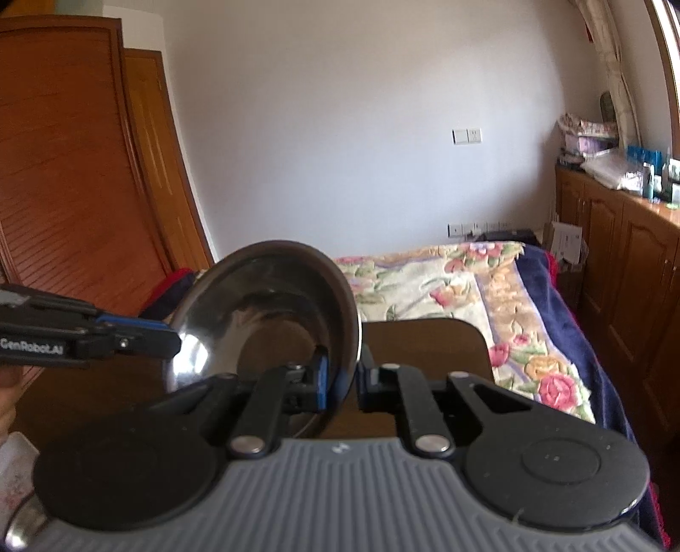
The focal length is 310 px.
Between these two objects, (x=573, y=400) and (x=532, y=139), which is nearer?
(x=573, y=400)

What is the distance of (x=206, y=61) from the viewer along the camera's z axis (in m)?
1.586

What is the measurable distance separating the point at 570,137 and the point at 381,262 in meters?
1.286

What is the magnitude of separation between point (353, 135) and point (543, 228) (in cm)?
128.9

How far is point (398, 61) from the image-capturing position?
142.2cm

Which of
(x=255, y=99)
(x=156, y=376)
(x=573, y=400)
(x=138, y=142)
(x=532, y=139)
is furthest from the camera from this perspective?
(x=255, y=99)

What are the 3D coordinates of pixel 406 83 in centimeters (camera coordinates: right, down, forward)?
(36.0, -108.7, 147.4)

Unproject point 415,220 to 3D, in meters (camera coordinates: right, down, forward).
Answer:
(0.444, -0.357, 1.848)

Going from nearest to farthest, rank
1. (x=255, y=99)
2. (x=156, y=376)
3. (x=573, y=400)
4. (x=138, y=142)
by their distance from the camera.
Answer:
(x=156, y=376), (x=573, y=400), (x=138, y=142), (x=255, y=99)

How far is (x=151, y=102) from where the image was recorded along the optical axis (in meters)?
1.516

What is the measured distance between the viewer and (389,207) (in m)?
1.849

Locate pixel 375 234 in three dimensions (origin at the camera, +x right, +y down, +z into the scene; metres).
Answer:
(0.207, -0.279, 1.951)

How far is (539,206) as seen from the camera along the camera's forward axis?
160.3 cm

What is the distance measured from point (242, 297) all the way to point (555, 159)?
1969 mm

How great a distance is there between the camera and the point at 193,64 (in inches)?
63.26

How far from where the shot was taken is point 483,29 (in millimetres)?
1199

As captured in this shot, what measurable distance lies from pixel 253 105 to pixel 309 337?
77.88 inches

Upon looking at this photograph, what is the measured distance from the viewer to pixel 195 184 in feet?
6.683

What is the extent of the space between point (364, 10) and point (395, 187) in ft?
3.666

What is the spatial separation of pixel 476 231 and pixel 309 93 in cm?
129.6

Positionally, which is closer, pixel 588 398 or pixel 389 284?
pixel 588 398

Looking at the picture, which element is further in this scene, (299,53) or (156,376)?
(299,53)

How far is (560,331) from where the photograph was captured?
0.694 m
